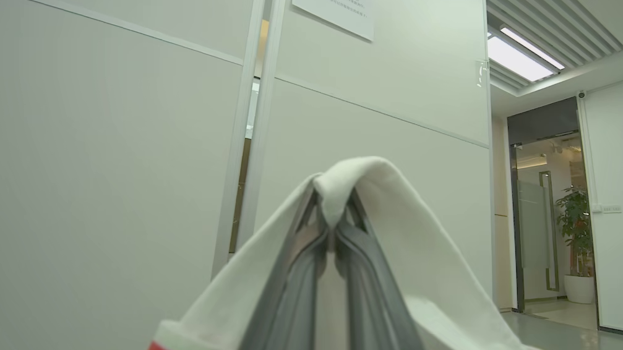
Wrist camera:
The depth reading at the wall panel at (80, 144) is 0.595 m.
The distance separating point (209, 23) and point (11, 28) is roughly 0.379 m.
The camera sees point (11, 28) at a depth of 0.552 m.
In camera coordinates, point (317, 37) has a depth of 0.868 m.
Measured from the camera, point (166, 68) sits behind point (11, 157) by 0.132 m.
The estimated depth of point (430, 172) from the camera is 1.039 m.
